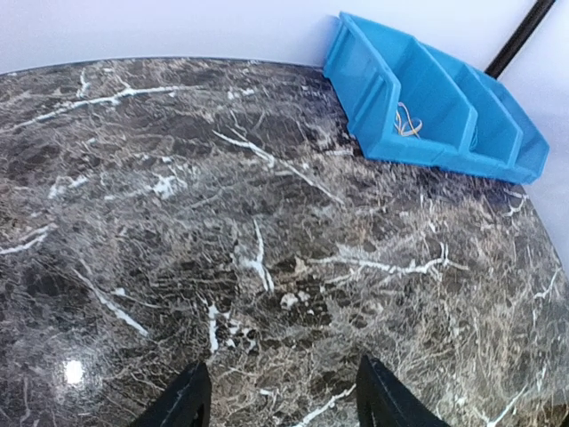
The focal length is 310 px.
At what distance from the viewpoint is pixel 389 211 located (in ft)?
1.15

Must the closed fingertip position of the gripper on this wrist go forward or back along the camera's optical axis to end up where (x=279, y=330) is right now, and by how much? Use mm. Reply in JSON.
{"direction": "forward", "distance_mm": 150}

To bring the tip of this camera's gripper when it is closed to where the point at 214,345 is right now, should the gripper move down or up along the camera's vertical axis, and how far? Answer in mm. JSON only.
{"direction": "down", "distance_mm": 48}

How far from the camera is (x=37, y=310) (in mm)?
188

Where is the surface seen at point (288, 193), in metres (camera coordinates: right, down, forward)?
(0.012, -0.022, 0.321)

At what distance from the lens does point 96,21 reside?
32.7cm

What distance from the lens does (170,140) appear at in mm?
314

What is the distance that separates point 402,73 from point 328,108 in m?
0.18

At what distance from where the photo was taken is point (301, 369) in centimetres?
22.9

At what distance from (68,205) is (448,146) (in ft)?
1.51

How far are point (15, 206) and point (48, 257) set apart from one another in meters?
0.07

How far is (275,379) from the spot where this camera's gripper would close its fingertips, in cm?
14.8

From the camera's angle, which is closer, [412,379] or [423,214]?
[412,379]

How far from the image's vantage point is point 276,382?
8.59 inches

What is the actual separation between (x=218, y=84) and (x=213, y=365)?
1.124 ft

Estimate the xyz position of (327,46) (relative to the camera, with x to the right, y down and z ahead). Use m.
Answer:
(0.090, -0.300, 0.483)

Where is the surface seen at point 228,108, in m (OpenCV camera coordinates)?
(-0.061, -0.133, 0.366)

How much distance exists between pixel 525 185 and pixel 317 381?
0.70 metres

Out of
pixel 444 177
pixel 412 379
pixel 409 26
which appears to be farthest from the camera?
pixel 409 26

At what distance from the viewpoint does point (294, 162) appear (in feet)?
1.14

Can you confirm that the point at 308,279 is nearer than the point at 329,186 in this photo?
Yes

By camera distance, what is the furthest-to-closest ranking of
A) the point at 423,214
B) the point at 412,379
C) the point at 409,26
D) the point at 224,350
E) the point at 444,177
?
the point at 409,26 > the point at 444,177 > the point at 423,214 > the point at 412,379 > the point at 224,350

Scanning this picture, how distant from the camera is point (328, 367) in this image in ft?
0.77

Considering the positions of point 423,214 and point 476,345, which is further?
point 423,214

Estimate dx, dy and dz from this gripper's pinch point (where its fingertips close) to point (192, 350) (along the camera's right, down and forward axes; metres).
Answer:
(-0.068, 0.051, 0.122)

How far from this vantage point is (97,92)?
324 mm

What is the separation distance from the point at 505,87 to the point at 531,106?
9.2cm
